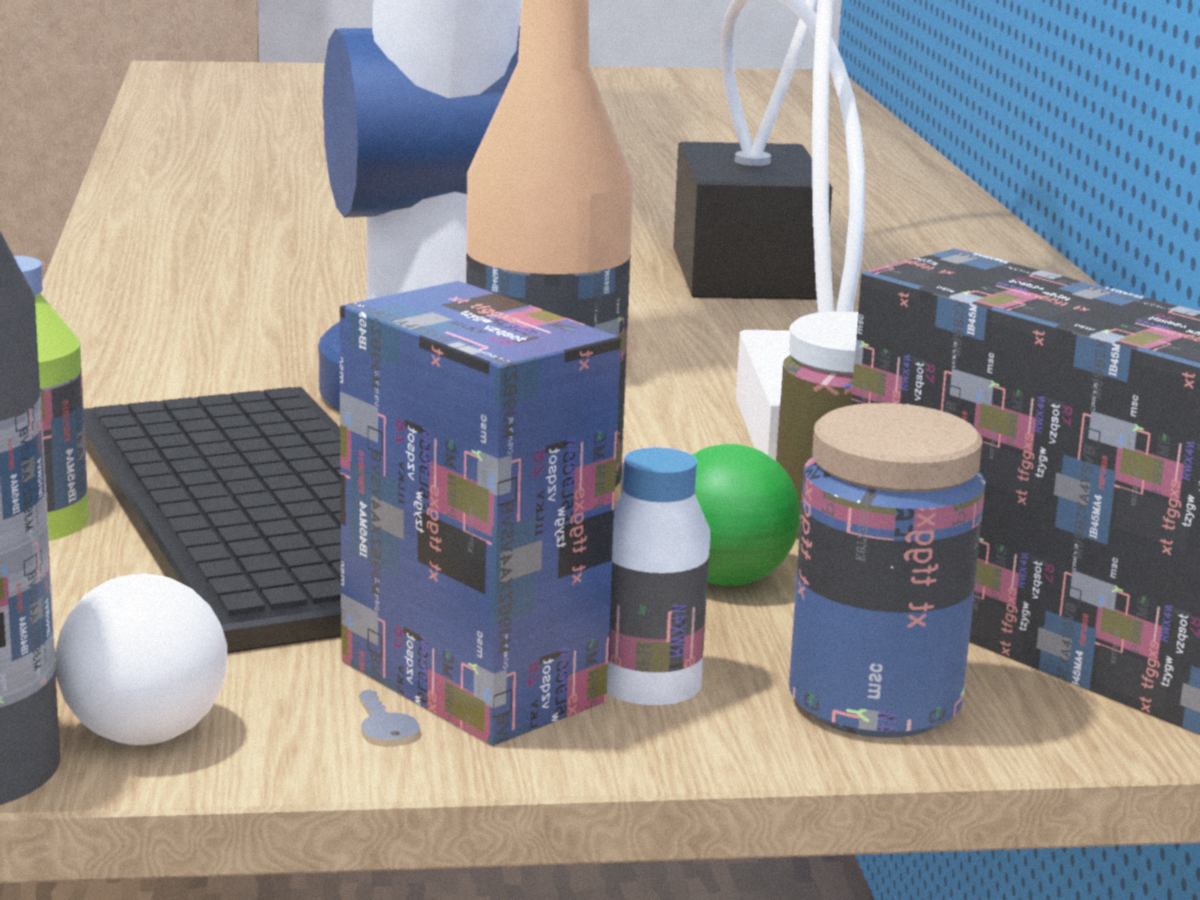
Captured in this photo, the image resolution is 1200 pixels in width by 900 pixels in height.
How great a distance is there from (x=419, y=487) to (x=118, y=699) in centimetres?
14.3

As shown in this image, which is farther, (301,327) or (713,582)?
(301,327)

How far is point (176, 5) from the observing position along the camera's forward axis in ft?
8.41

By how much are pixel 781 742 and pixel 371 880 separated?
1388mm

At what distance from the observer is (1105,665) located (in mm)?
942

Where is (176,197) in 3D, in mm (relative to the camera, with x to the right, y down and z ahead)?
(-327, -195, 1711)

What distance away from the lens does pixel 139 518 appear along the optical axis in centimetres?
106.8

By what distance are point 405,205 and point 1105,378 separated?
448mm

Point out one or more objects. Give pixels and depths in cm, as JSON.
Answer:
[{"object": "keyboard", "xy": [234, 504], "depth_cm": 107.3}, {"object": "key", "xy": [386, 723], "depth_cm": 89.4}]

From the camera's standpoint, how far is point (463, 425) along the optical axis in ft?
2.80

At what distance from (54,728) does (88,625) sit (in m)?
0.04

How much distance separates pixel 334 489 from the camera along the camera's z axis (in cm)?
109.7

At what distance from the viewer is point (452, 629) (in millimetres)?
887

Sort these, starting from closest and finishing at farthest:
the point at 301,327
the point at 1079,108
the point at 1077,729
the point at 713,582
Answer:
the point at 1077,729 → the point at 713,582 → the point at 301,327 → the point at 1079,108

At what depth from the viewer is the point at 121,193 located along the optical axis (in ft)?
5.63

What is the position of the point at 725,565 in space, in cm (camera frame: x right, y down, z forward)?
(5.8, 5.3, 101.5)

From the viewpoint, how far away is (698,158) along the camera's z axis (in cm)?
153.5

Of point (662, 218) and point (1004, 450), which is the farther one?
point (662, 218)
